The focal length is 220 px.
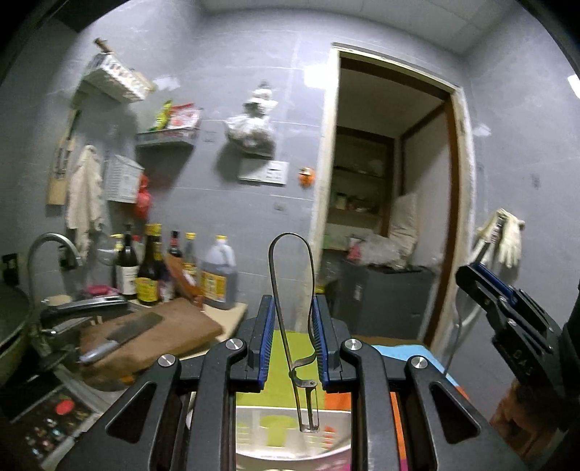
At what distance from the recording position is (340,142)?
2.035m

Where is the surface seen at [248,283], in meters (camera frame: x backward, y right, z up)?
(-0.819, -0.161, -0.146)

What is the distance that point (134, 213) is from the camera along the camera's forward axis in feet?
2.392

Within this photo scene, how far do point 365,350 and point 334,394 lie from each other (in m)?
0.385

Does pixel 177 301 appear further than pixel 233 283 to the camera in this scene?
No

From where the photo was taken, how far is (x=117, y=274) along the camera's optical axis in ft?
1.961

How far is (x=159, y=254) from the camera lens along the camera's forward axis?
0.681 meters

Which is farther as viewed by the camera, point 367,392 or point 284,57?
point 284,57

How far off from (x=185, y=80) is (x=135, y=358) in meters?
1.102

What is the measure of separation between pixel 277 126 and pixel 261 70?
1.046 ft

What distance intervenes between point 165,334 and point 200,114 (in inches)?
32.77

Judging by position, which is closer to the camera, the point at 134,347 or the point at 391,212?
the point at 134,347

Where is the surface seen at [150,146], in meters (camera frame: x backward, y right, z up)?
(-0.744, -0.601, 0.421)

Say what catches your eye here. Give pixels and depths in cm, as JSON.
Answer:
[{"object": "caddy", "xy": [290, 431], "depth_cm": 20.4}, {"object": "peeler", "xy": [292, 308], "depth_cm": 83.2}]

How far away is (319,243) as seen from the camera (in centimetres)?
83.2

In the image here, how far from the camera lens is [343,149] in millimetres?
2042

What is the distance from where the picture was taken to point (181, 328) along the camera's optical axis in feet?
1.535

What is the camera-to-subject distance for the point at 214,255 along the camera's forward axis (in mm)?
741
